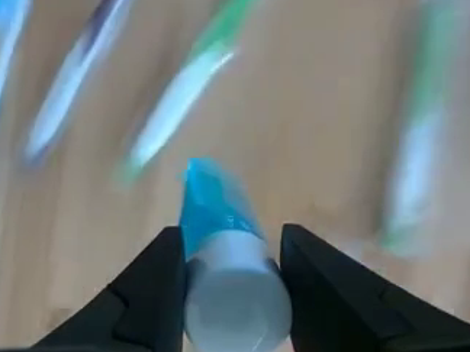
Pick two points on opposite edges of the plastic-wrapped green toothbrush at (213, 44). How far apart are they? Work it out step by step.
True size ≈ 1.8 cm
Edges: (199, 34), (230, 56)
Size in pixels = sqrt((230 - 199)^2 + (56 - 34)^2) = 38 px
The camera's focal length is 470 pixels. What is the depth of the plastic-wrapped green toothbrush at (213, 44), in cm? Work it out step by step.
Distance = focal length * true size / size in pixels = 470 * 1.8 / 38 = 22.3 cm
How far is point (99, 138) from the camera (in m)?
0.228
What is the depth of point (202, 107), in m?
0.229
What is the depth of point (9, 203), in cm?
22.9
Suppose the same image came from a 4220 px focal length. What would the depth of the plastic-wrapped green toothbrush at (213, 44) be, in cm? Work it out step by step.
Distance = focal length * true size / size in pixels = 4220 * 1.8 / 38 = 199.9 cm
